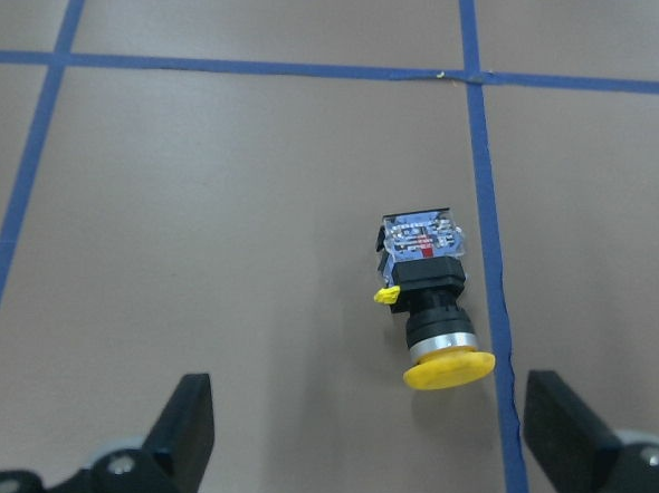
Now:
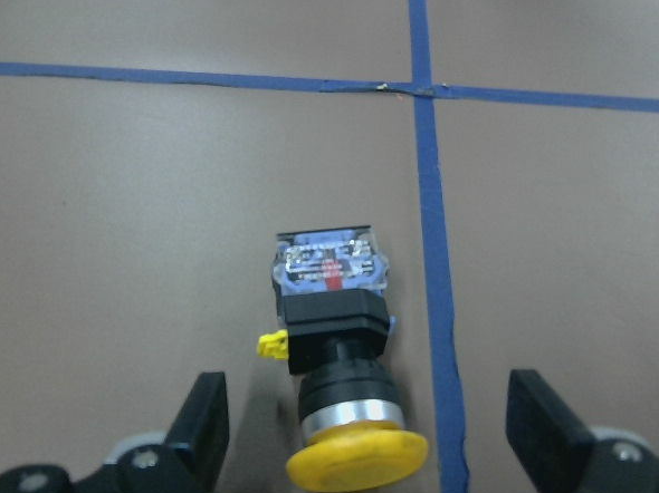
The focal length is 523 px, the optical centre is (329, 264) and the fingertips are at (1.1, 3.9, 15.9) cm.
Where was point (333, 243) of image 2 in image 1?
[424, 222]
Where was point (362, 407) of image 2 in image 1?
[453, 338]
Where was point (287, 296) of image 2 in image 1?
[397, 262]
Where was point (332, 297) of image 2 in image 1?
[427, 263]
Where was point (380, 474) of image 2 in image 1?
[464, 377]
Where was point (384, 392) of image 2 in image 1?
[466, 327]
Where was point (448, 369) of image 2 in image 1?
[499, 307]
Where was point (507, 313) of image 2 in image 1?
[542, 268]
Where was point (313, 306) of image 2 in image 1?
[415, 269]
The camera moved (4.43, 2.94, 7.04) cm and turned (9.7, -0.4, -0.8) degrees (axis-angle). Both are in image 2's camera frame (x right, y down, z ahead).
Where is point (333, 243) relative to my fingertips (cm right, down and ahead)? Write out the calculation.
In image 1: (424, 222)
Lens distortion: small
Without the rotation = (424, 222) rotated by (-9.7, 0.4, 0.8) degrees = (428, 312)
Shift in x = 428 - 333 = 95 px
Pixels from centre = 428 - 329 = 99 px
Depth = (focal length * move right - pixels from centre * move ahead) / shift = (523 * 4.43 - 99 * 7.04) / 95 = (2316.89 - 696.96) / 95 = 1619.93 / 95 = 17.1 cm
Right of the camera = (x - centre x) * depth / focal length = (333 - 329) * 17.1 / 523 = 0.1 cm
Down from the camera = (y - centre y) * depth / focal length = (243 - 264) * 17.1 / 523 = -0.7 cm
Offset = (right, down, depth) - fingertips = (0.1, -0.7, 17.1) - (1.1, 3.9, 15.9) = (-1.0, -4.6, 1.2) cm
Would the fingertips close on that exact spot? no
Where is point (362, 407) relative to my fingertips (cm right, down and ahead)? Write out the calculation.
In image 1: (453, 338)
Lens distortion: small
Without the rotation = (453, 338) rotated by (-9.7, 0.4, 0.8) degrees = (460, 434)
Shift in x = 460 - 362 = 98 px
Pixels from centre = 460 - 329 = 131 px
Depth = (focal length * move right - pixels from centre * move ahead) / shift = (523 * 4.43 - 131 * 7.04) / 98 = (2316.89 - 922.24) / 98 = 1394.65 / 98 = 14.2 cm
Right of the camera = (x - centre x) * depth / focal length = (362 - 329) * 14.2 / 523 = 0.9 cm
Down from the camera = (y - centre y) * depth / focal length = (407 - 264) * 14.2 / 523 = 3.9 cm
Offset = (right, down, depth) - fingertips = (0.9, 3.9, 14.2) - (1.1, 3.9, 15.9) = (-0.2, 0.0, -1.7) cm
Would the fingertips close on that exact spot? yes
